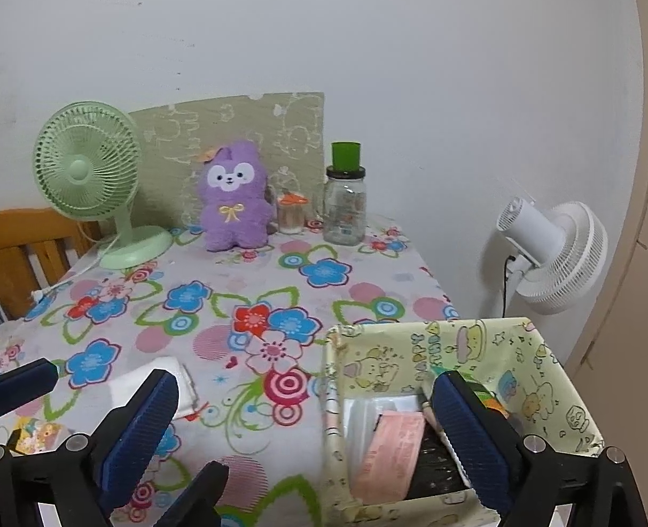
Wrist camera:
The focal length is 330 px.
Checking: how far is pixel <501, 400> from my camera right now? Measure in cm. 27.6 centimetres
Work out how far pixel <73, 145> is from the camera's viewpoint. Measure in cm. 39.0 centimetres
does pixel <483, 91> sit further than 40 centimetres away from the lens yep
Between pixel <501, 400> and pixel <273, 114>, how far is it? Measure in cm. 63.4 centimetres
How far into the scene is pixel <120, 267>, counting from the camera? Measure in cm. 54.5 centimetres
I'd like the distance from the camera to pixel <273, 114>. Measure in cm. 63.0 centimetres
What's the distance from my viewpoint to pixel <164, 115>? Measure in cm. 59.4 centimetres
